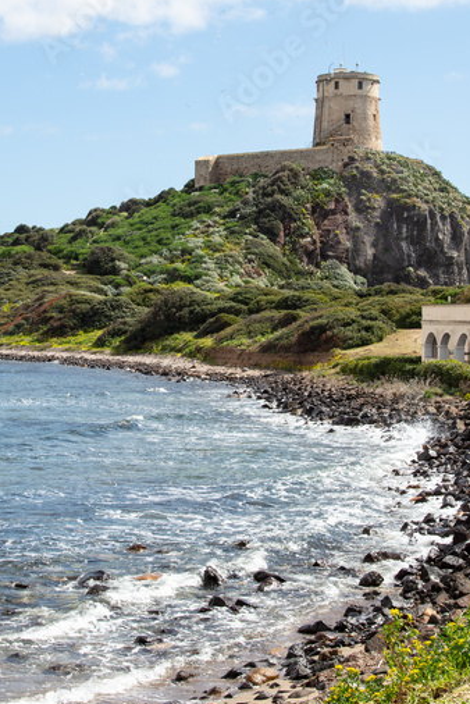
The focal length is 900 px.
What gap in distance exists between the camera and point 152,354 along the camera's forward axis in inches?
2629

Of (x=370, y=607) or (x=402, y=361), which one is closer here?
(x=370, y=607)

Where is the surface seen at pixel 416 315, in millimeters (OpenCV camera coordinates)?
(10357, -2124, 52187)

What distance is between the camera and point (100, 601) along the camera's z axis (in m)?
12.3

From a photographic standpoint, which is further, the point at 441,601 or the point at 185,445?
the point at 185,445

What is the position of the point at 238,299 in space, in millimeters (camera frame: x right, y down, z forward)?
(242, -3981, 69127)

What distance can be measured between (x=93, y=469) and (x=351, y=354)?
26.3m

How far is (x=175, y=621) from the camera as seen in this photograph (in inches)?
464

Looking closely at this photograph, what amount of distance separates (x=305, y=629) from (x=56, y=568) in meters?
4.49

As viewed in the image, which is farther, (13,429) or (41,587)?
(13,429)

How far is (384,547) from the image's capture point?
15.6 m

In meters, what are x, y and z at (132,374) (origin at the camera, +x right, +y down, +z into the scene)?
(-6.65, 1.49, 58.64)

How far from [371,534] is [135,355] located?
170 feet

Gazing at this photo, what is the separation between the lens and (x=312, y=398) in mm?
39939

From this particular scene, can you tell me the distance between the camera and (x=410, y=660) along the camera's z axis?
24.6ft

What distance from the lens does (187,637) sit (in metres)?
11.2

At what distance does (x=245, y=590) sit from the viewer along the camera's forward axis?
13134 mm

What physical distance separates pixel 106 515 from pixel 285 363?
36025 mm

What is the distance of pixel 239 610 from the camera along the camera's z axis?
12.2 meters

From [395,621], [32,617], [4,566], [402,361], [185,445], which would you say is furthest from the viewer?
[402,361]

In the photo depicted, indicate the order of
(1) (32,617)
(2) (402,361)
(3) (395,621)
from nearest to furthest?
(3) (395,621) → (1) (32,617) → (2) (402,361)

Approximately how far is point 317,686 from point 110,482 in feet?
42.9

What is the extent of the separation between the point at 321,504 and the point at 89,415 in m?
17.6
